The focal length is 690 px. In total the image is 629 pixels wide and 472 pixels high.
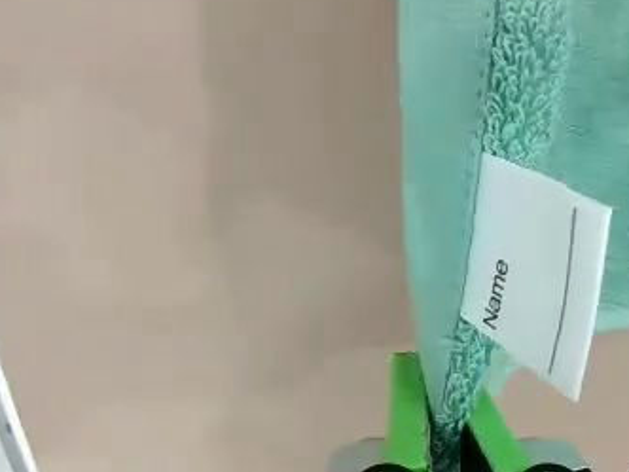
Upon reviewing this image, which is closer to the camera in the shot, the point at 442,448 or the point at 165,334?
the point at 442,448

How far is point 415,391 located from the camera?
5.29 inches

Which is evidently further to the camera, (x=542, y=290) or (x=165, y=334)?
(x=165, y=334)

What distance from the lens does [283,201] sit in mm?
203

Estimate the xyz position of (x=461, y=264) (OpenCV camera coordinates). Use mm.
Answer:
(28, 5, 128)

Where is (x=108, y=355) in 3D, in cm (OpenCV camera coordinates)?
(-7.4, 4.2, 23.5)

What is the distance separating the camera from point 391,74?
18.4 cm

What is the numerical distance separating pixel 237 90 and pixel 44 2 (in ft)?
0.217

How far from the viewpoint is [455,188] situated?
0.411ft

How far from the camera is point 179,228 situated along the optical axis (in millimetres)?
211

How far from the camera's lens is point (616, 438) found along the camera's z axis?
22.5cm

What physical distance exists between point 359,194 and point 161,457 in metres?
0.132

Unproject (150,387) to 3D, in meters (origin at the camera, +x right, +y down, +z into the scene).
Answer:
(-0.060, 0.054, 0.239)

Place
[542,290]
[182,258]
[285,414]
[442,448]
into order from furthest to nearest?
1. [285,414]
2. [182,258]
3. [442,448]
4. [542,290]

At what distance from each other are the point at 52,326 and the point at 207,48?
116 mm

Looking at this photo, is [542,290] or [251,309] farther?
[251,309]

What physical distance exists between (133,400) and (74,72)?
0.386ft

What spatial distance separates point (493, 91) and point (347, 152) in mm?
78

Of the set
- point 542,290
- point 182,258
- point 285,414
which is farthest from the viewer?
point 285,414

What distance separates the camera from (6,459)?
44.7 centimetres

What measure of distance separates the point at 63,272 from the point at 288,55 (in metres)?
0.106

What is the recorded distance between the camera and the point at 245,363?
0.229 meters

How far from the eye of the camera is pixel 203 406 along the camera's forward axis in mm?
239
